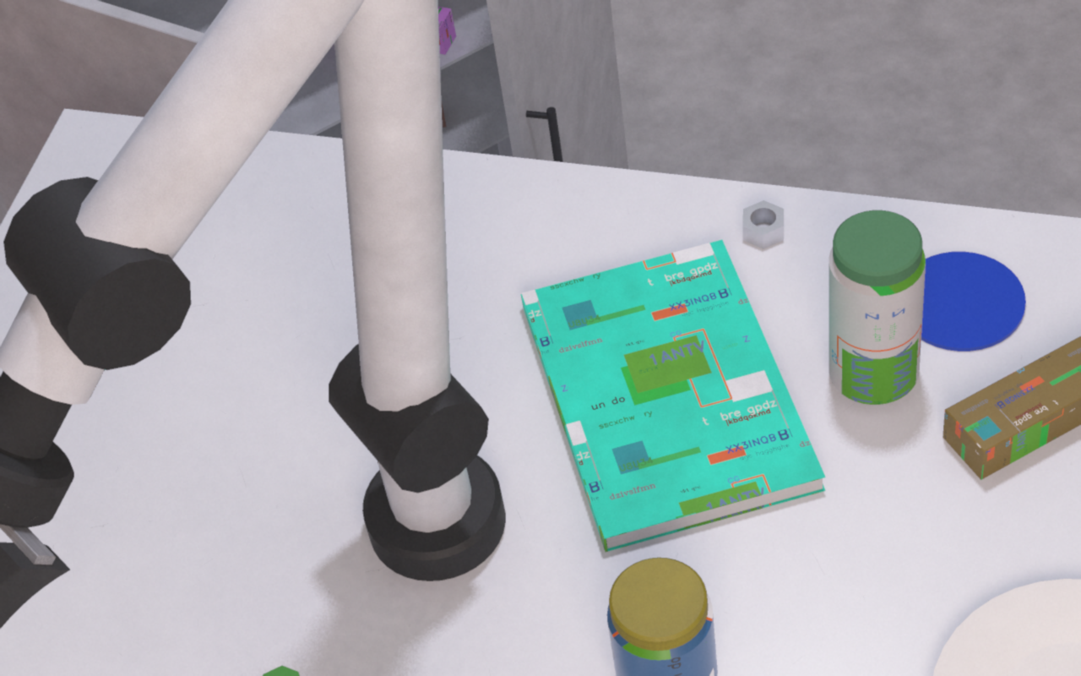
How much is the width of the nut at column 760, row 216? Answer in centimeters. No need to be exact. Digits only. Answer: 3
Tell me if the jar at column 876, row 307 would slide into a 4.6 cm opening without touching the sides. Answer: no
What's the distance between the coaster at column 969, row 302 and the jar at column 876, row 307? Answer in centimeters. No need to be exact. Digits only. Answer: 17
